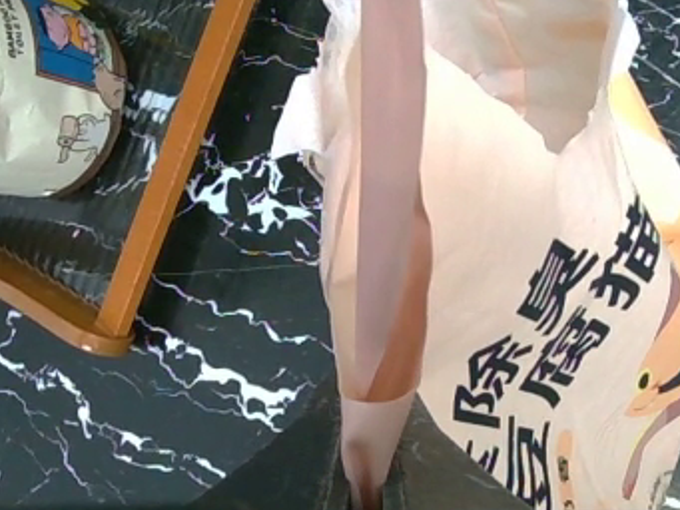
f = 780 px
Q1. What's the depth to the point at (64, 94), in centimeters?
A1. The camera is 40 centimeters from the point at (64, 94).

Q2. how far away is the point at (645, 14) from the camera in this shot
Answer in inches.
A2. Maybe 14 inches.

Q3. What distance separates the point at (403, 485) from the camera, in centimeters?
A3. It's roughly 8 centimeters from the lens.

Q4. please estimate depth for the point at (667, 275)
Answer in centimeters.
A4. It's 21 centimeters away.

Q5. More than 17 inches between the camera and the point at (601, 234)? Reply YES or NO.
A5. NO.

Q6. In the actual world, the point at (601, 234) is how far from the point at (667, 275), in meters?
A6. Around 0.04 meters.

